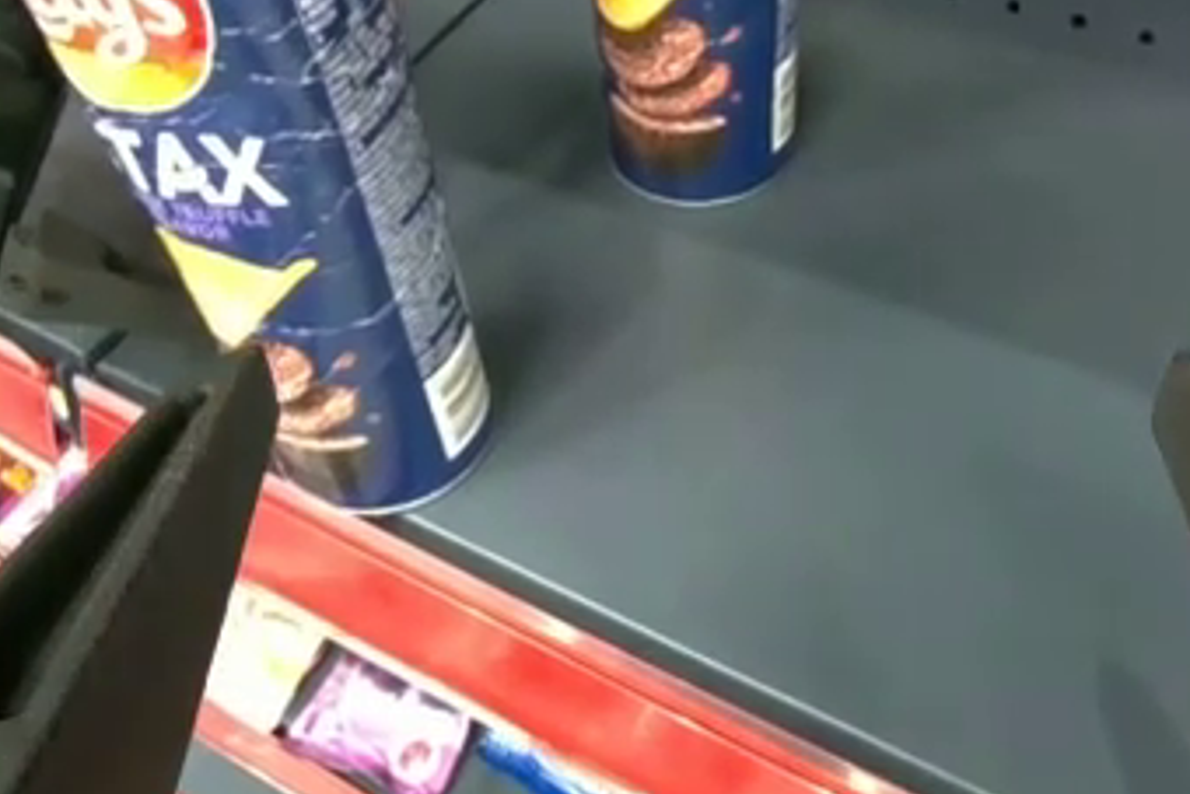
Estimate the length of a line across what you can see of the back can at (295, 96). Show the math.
Physical size ~ 6.1 cm
Opposite edges: (124, 173), (402, 49)
Size in pixels = sqrt((402 - 124)**2 + (173 - 49)**2) = 304 px
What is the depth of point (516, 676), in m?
0.303
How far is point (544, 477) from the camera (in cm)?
32.6
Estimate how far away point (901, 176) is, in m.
0.394
